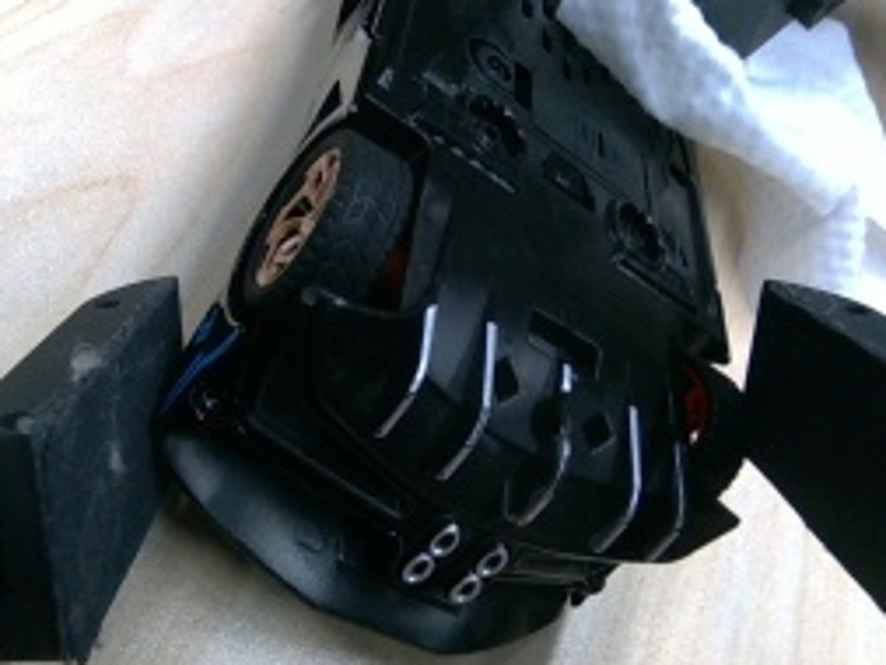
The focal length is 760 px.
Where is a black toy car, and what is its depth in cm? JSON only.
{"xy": [439, 418], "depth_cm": 7.0}
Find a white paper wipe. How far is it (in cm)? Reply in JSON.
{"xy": [782, 138], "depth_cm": 12.8}
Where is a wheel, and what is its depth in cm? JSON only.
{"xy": [330, 229], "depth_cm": 7.2}
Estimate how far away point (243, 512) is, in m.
0.080
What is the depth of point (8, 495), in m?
0.060
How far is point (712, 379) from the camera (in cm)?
8.7
